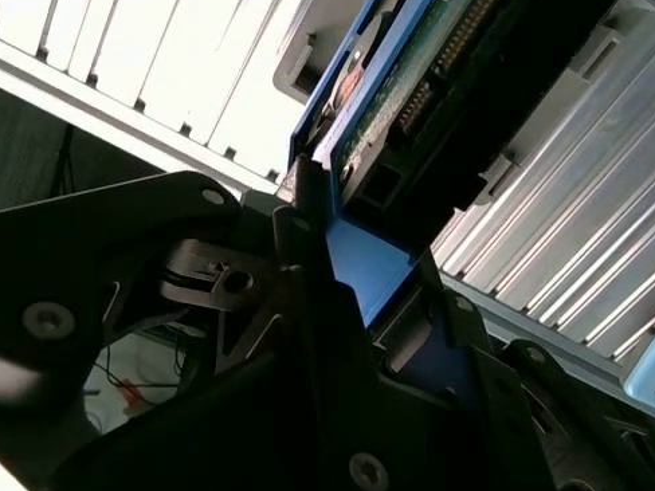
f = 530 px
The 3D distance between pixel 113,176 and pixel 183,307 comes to 1.268 m.
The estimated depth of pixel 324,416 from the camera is 0.070 m.
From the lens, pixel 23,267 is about 0.075 m away.
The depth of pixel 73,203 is 0.090 m.
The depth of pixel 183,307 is 0.105 m.
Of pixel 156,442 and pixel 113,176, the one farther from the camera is pixel 113,176.
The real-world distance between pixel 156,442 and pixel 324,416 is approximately 0.021 m.
